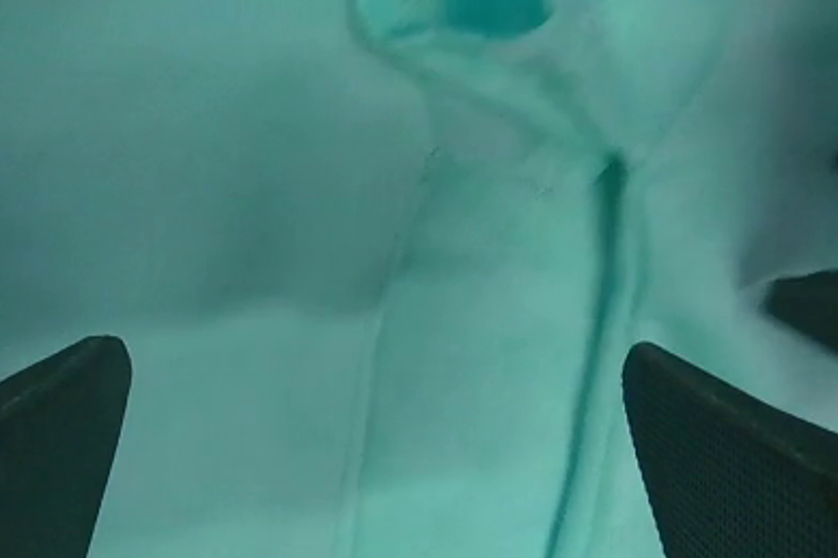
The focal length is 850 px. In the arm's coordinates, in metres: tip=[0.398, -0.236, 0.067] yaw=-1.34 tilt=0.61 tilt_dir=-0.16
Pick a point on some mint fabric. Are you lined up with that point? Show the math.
Mint fabric: at (382, 76)
Spot straight below the gripper: (321, 276)
Offset right in the picture ≈ 0.014 m
Offset up in the picture ≈ 0.045 m
Picture right, in the arm's axes = (cos(yaw), sin(yaw)) = (cos(-1.34), sin(-1.34)) = (0.229, -0.973)
Picture up, in the arm's axes = (-sin(yaw), cos(yaw)) = (0.973, 0.229)
Move = offset right × picture right + offset up × picture up = 0.014 × (0.229, -0.973) + 0.045 × (0.973, 0.229) = (0.047, -0.003) m
New position = tip + move = (0.398, -0.236) + (0.047, -0.003) = (0.445, -0.239) m
Distance to move = √(0.047² + (-0.003)²) = 0.047 m
Lined up (within 0.02 m)? 0.047 ≥ 0.02, so no
